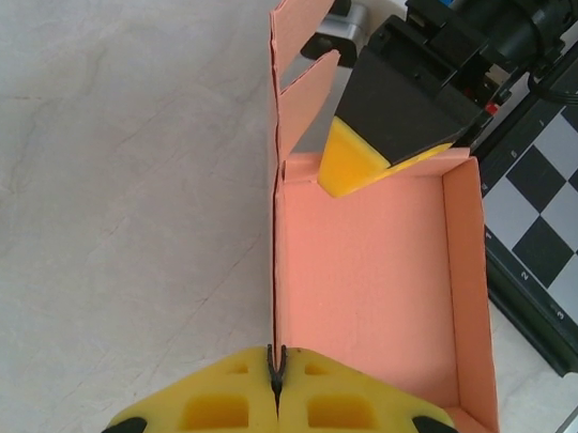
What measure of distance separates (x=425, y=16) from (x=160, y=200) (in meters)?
0.20

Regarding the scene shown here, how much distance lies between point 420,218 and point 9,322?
0.27 m

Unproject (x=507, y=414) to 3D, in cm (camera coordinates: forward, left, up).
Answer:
(33.4, -17.2, -15.5)

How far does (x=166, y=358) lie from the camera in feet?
0.93

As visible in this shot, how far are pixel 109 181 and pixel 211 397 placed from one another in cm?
25.8

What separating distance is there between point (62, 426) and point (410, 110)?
11.01 inches

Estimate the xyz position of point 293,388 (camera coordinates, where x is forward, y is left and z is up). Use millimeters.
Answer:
(70, -1, -29)

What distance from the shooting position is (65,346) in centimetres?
27.1

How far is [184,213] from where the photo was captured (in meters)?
0.30

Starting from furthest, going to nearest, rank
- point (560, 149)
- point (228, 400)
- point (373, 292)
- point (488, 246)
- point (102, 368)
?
point (560, 149)
point (488, 246)
point (102, 368)
point (373, 292)
point (228, 400)

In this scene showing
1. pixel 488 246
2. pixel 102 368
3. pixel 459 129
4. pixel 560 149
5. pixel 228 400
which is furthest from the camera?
pixel 560 149

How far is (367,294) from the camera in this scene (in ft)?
0.83

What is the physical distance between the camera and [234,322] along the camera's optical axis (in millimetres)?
298

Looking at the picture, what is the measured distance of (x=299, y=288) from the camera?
250 millimetres

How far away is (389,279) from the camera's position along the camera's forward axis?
0.830 ft

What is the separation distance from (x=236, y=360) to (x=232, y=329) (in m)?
0.22

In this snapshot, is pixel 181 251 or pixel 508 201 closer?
pixel 181 251

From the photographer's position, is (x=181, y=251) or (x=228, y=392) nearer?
(x=228, y=392)

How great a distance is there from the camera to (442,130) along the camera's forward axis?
0.606ft

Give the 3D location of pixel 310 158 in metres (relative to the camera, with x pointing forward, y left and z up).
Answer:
(0.229, -0.012, 0.031)

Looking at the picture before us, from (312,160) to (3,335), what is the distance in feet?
0.74

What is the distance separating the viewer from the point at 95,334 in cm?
27.6

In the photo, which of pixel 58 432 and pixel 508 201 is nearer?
pixel 58 432
